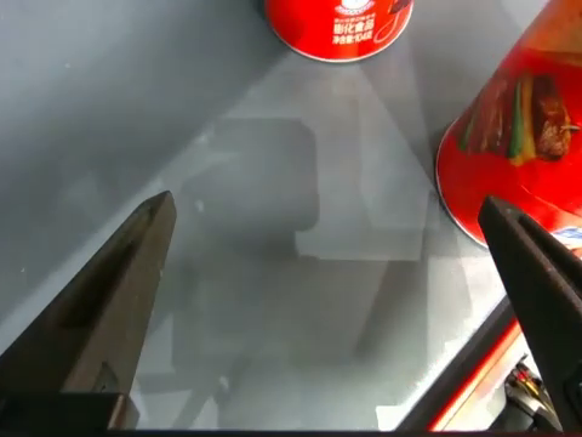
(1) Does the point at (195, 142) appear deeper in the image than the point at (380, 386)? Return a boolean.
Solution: True
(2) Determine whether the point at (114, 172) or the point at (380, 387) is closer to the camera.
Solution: point at (380, 387)
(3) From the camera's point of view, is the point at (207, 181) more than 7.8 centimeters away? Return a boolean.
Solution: True
